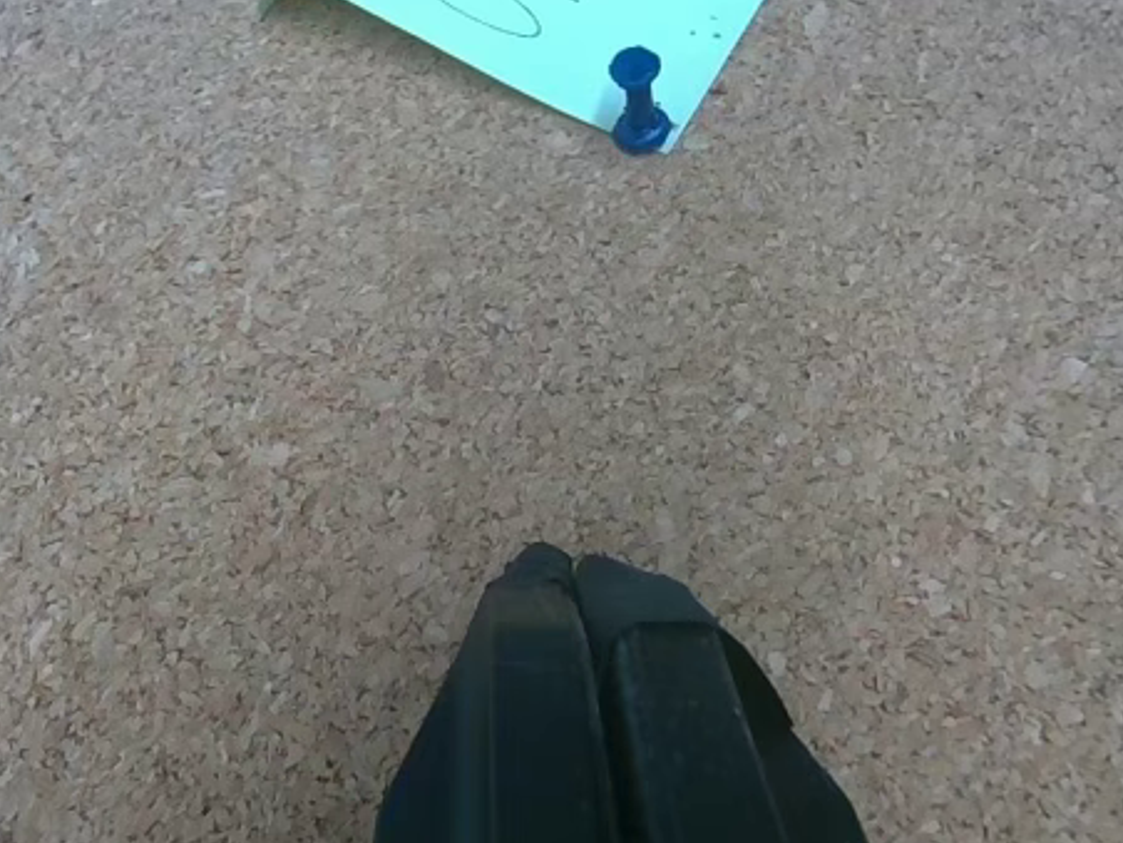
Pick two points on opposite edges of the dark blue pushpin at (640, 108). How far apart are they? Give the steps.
Real size: about 1.4 cm
Endpoints: (638, 48), (643, 152)
Size in the image = sqrt((643 - 638)^2 + (152 - 48)^2) = 104 px
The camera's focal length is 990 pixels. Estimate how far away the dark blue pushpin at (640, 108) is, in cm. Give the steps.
Depth = focal length * real size / size in the image = 990 * 1.4 / 104 = 13.3 cm
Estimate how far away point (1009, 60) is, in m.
0.147
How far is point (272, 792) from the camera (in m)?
0.101
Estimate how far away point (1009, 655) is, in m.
0.104
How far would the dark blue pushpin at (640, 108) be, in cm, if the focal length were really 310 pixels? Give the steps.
Depth = focal length * real size / size in the image = 310 * 1.4 / 104 = 4.2 cm
